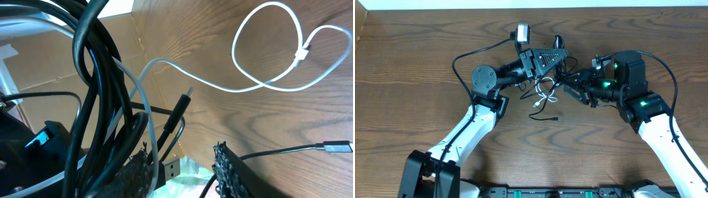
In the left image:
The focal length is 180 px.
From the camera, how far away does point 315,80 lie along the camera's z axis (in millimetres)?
244

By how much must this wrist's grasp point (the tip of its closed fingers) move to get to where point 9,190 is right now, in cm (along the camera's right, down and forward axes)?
(-10.4, 2.4, 1.8)

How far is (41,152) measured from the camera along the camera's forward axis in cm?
13.8

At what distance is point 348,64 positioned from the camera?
0.674 feet

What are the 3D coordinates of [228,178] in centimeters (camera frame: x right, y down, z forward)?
(2.0, 3.0, 6.6)

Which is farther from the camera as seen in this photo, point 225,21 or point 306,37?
point 225,21

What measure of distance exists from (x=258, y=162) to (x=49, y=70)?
867 millimetres

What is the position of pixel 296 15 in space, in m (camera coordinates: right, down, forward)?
(0.162, -0.110, 0.235)

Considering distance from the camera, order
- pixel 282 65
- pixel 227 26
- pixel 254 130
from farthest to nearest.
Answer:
pixel 254 130
pixel 227 26
pixel 282 65

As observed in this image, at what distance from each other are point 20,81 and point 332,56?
0.982 meters

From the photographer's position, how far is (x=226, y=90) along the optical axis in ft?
1.378

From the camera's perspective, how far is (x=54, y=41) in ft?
2.560

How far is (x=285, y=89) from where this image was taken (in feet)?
0.946

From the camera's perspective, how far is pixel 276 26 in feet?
0.867

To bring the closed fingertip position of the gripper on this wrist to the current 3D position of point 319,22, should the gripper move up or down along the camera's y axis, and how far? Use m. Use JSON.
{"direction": "up", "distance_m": 0.127}

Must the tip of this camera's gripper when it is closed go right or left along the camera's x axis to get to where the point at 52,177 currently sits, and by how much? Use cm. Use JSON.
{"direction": "left", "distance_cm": 8.3}

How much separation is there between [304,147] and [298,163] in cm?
4.4

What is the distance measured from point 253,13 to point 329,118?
19.3 centimetres

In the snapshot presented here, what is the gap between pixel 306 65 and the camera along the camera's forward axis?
0.246 meters

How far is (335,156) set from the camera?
0.843 ft

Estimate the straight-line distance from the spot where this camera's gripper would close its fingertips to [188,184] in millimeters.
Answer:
1030

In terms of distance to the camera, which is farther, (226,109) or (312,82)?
(226,109)

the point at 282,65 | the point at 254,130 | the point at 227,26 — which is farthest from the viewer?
the point at 254,130

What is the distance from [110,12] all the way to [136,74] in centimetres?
31.5

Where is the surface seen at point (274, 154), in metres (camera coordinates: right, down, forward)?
(0.205, 0.115, 0.363)

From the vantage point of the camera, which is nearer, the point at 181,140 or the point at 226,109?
the point at 226,109

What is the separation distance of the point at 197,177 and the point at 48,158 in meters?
1.014
